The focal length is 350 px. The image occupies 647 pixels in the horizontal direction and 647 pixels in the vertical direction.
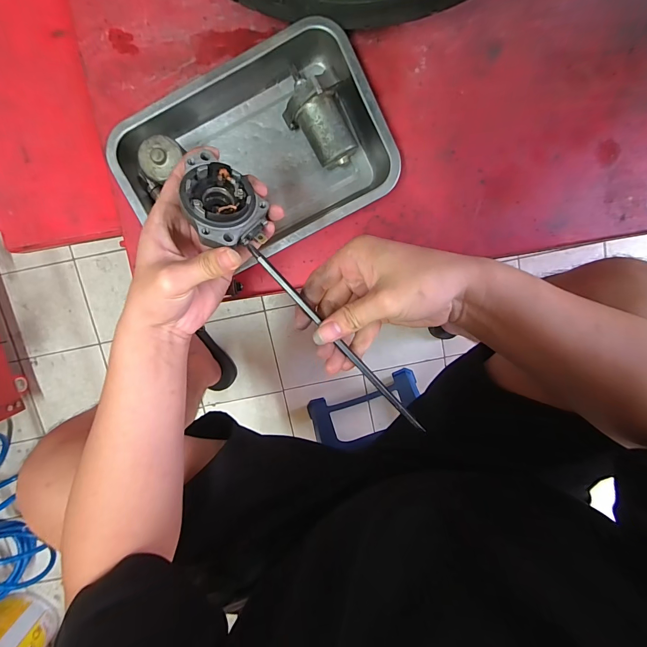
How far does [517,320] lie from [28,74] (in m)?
0.616

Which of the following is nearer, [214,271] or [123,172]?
[214,271]

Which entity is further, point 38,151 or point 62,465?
point 38,151

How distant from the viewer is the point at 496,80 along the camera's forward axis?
17.14 inches

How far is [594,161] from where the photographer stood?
0.454 meters

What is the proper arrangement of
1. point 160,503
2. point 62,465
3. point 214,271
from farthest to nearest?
point 62,465
point 160,503
point 214,271

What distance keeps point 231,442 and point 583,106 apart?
604 millimetres

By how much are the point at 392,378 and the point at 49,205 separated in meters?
0.702

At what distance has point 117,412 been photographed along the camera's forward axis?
0.928ft

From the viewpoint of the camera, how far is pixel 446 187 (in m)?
0.458

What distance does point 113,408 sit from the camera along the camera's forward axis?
0.283 m

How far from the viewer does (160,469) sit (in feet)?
0.975

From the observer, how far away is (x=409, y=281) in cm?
24.7

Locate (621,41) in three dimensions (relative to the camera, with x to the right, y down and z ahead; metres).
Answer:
(0.366, -0.347, 0.426)

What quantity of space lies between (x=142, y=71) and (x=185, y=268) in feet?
1.124

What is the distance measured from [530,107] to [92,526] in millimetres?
644

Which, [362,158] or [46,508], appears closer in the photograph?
[46,508]

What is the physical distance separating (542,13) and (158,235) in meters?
0.525

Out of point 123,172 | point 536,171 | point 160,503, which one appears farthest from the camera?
point 536,171

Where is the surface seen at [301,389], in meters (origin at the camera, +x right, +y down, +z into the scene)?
(-0.054, 0.161, 0.850)

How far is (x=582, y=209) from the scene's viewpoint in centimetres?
46.0

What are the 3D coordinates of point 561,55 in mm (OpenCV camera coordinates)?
(295, -333, 431)

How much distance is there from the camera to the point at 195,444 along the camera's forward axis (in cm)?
42.1
